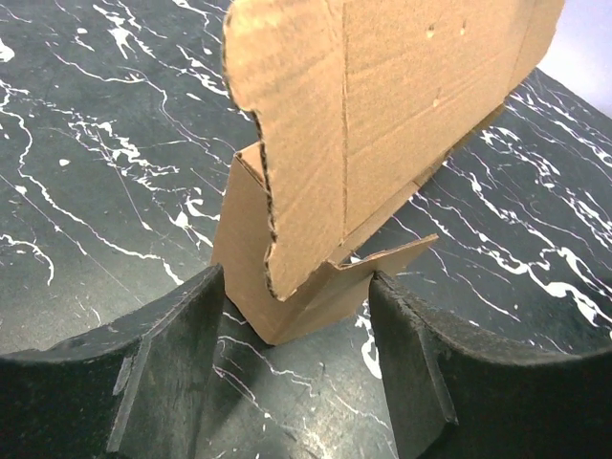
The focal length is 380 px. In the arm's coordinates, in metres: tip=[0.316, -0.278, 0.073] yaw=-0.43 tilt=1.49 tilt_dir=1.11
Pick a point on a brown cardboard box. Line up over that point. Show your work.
Brown cardboard box: pixel (361, 91)
Where the gripper would land: (294, 279)
Error right in the picture ≈ -0.008 m, after correcting for the viewing angle (in raw pixels, the point is right of the landing spot)
Error up in the picture ≈ 0.014 m
Picture right, in the arm's axes = (cos(yaw), sin(yaw)) = (cos(-0.43), sin(-0.43)) = (0.909, -0.417)
Picture up, in the arm's axes = (-sin(yaw), cos(yaw)) = (0.417, 0.909)
Move = error right × picture right + error up × picture up = -0.008 × (0.909, -0.417) + 0.014 × (0.417, 0.909) = (-0.001, 0.016) m
Target = tip + move = (0.316, -0.278) + (-0.001, 0.016) = (0.315, -0.262) m
Distance to move = √((-0.001)² + 0.016²) = 0.016 m
Lined up before the move (within 0.02 m)? 0.016 < 0.02, so yes
